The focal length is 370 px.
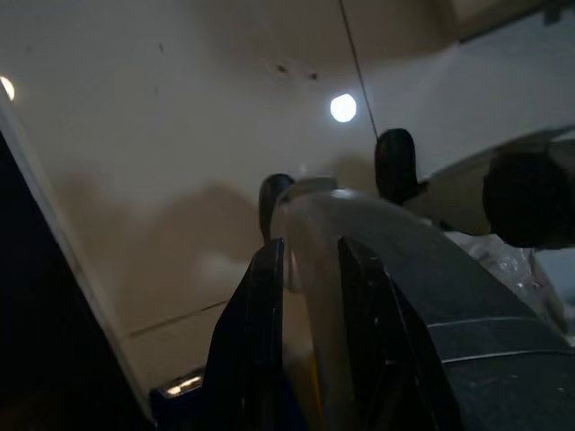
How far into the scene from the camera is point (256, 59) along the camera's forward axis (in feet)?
1.895

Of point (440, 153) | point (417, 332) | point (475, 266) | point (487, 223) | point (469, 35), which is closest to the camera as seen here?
point (417, 332)

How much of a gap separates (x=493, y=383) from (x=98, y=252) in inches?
24.11

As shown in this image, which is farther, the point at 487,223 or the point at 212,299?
the point at 212,299

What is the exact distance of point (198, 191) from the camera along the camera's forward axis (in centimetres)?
60.3

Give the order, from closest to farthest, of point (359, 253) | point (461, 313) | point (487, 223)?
1. point (359, 253)
2. point (461, 313)
3. point (487, 223)

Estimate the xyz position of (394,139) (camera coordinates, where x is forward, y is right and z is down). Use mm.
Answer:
(625, 179, -128)

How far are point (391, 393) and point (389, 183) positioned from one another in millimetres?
577

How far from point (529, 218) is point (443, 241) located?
0.189 metres

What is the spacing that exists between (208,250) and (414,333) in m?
0.571

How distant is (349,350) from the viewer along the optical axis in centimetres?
9.8

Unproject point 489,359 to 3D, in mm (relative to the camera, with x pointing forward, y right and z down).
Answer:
(114, 62, 45)

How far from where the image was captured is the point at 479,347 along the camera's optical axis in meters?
0.118

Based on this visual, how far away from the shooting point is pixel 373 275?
0.094 metres

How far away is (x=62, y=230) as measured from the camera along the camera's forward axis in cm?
57.7

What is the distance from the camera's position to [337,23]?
1.925ft

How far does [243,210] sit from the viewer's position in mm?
622

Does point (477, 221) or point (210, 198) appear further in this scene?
point (210, 198)

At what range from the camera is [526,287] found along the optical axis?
2.369 feet

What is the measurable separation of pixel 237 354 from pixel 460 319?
9.2cm

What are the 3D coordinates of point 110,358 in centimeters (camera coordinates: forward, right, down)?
(63.1, -31.0, 25.0)

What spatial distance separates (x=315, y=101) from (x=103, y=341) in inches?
21.39
